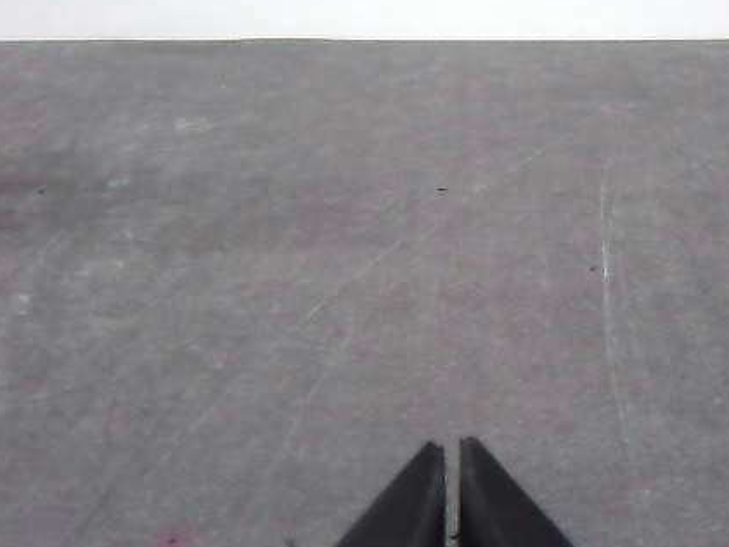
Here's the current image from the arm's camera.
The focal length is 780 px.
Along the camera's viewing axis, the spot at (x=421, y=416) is 11.6 inches out.
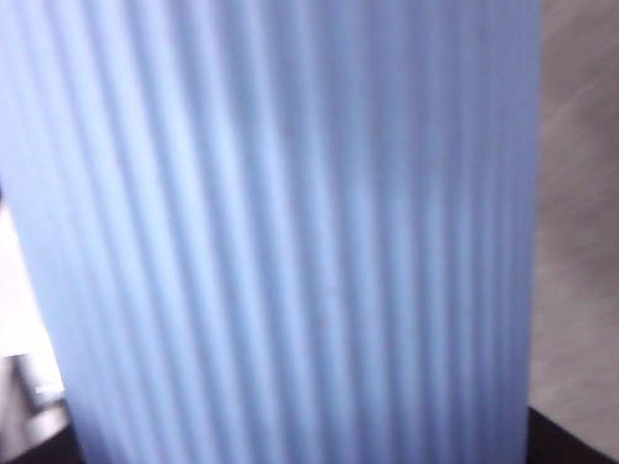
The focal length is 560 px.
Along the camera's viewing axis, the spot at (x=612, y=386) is 10.1 inches out.
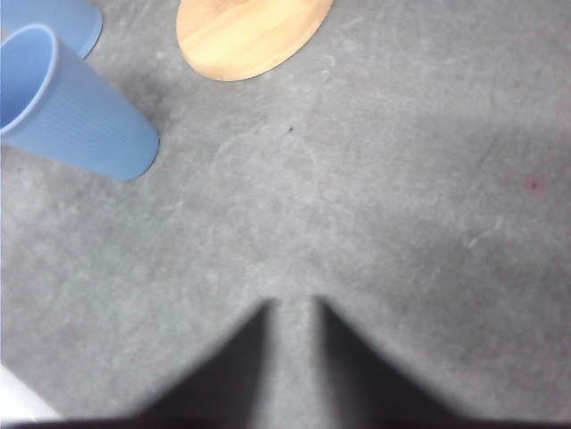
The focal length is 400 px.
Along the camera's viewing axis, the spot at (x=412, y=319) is 8.8 inches out.
